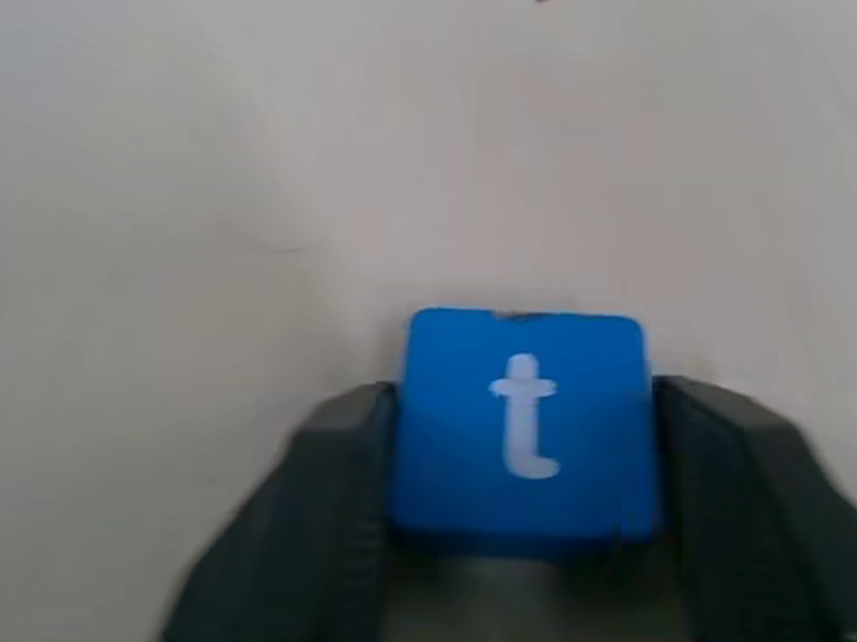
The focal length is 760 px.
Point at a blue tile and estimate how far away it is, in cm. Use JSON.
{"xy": [522, 424], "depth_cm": 9.6}
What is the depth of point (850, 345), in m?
0.113
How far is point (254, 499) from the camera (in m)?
0.072
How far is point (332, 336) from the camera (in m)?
0.117
